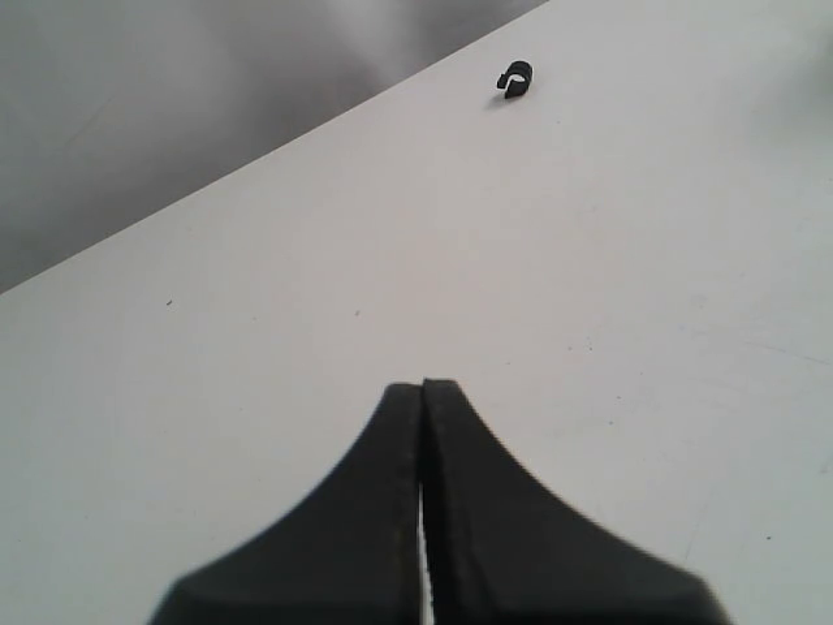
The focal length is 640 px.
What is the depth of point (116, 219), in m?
0.698
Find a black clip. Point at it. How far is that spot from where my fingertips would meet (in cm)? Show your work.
Where the fingertips would meet: at (423, 454), depth ~ 12.0 cm
Black clip: at (517, 81), depth ~ 51.4 cm
Forward = object depth - fingertip depth = 51.4 - 12.0 = 39.4 cm
Right of the fingertips ~ 8.1 cm
Down from the fingertips ~ -19.4 cm
Distance = sqrt(forward**2 + right**2 + down**2) = sqrt(39.4**2 + 8.1**2 + (-19.4)**2) = 44.7 cm
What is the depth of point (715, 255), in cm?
31.9
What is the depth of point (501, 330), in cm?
34.7
